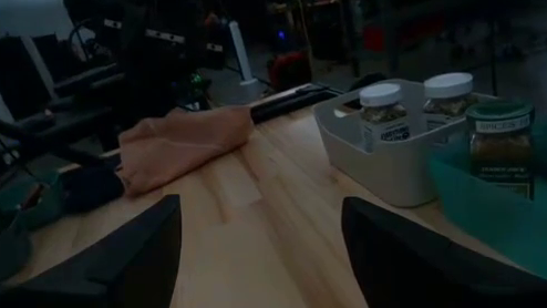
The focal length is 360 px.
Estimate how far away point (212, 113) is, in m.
0.673
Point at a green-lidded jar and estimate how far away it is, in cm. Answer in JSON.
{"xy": [501, 119], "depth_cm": 27.1}
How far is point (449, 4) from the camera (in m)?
2.608
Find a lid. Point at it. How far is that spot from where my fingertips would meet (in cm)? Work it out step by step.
Where the fingertips would meet: at (269, 209), depth: about 10.9 cm
Lid: at (382, 94), depth: about 39.3 cm
Forward = object depth - fingertip depth = 39.3 - 10.9 = 28.4 cm
Right of the fingertips: about 15.2 cm
Down from the fingertips: about -7.7 cm
Distance = sqrt(forward^2 + right^2 + down^2) = sqrt(28.4^2 + 15.2^2 + (-7.7)^2) = 33.1 cm
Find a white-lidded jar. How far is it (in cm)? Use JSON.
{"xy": [384, 116], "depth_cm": 40.0}
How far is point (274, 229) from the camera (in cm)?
40.5
